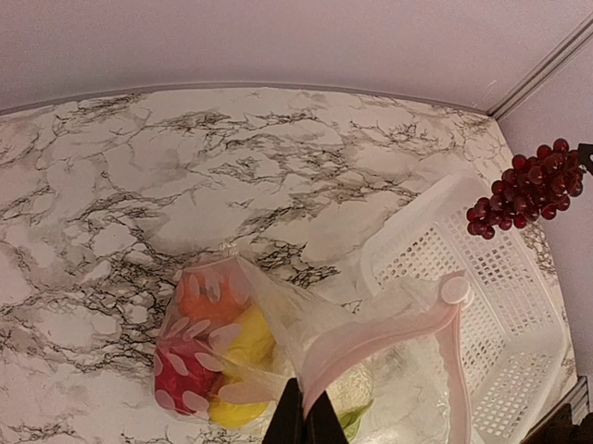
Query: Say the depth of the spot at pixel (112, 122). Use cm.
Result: ~38.9 cm
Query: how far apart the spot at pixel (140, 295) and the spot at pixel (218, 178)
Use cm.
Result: ~18.3 cm
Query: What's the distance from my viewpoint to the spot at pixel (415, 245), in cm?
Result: ~45.6 cm
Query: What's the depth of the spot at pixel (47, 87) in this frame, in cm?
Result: ~35.9 cm
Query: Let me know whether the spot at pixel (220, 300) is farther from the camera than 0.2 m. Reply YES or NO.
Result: YES
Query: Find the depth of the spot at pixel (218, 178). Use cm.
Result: ~40.6 cm
